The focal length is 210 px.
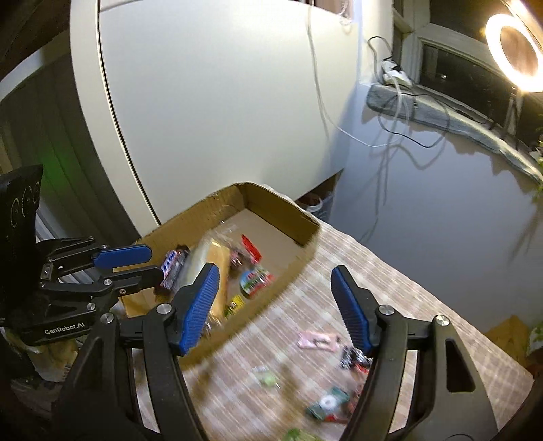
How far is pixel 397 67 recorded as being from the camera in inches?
19.74

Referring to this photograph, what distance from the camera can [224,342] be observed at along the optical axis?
0.213m

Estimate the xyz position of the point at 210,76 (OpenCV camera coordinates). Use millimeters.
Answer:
(-94, -208, 254)

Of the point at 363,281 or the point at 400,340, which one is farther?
the point at 363,281

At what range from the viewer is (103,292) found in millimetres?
98

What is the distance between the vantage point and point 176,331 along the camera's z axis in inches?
2.55

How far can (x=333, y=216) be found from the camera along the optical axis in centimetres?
89.6

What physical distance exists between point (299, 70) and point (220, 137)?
0.222 metres

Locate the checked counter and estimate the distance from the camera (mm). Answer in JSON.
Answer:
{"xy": [390, 288], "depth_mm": 254}

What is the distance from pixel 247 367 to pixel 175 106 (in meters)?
0.351

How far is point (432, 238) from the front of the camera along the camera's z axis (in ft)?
1.787

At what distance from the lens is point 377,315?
0.071 metres

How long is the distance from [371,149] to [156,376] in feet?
2.341

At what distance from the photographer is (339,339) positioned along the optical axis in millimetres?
211

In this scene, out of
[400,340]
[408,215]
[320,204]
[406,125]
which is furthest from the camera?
[320,204]

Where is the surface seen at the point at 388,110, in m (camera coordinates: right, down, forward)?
(0.329, -0.296, 0.476)

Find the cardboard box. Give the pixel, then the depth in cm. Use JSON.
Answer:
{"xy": [278, 210], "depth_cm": 32.2}

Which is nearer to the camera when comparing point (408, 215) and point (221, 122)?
point (221, 122)

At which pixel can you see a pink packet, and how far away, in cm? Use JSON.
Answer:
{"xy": [317, 341], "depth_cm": 21.1}

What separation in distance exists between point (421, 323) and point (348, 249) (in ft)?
0.819
